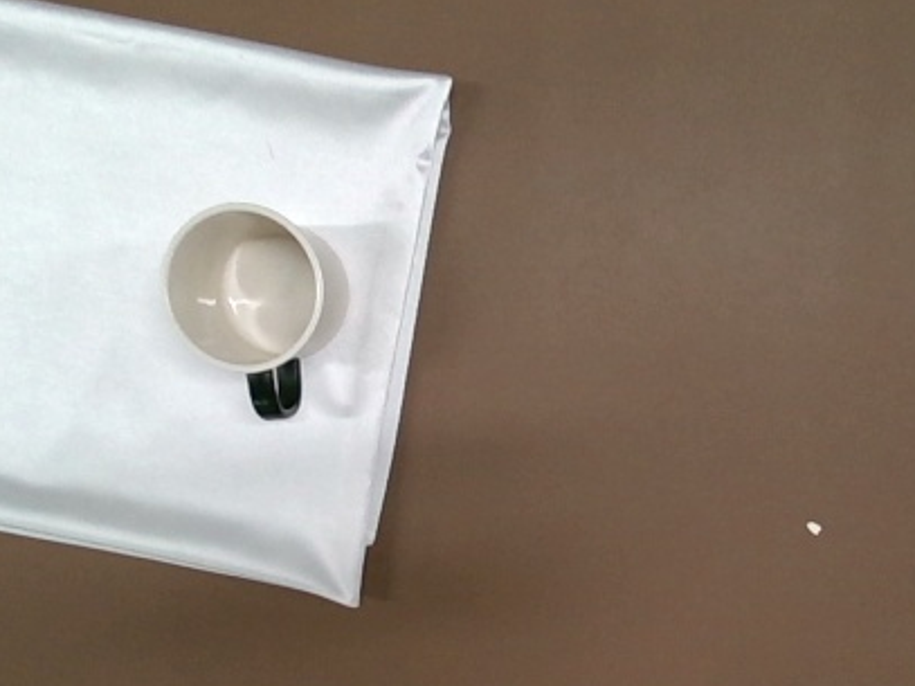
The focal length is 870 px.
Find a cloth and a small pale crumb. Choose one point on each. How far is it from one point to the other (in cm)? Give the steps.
Cloth: pixel (16, 257), depth ≈ 57.6 cm
Small pale crumb: pixel (817, 529), depth ≈ 59.0 cm
Offset across the image ≈ 56.7 cm
Depth offset = 59.0 - 57.6 = 1.4 cm
Distance = sqrt(offset across the image^2 + depth offset^2) = sqrt(56.7^2 + 1.4^2) = 56.7 cm
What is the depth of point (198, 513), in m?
0.591
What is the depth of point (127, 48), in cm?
55.3
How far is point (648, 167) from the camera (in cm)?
55.9
